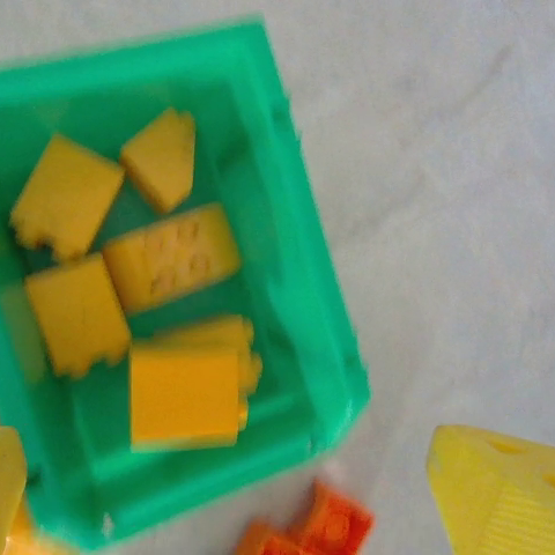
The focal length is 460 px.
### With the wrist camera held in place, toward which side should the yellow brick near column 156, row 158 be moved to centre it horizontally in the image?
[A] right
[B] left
A

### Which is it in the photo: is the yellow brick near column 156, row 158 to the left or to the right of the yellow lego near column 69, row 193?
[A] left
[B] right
B

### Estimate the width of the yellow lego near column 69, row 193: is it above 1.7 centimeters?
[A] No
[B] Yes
B

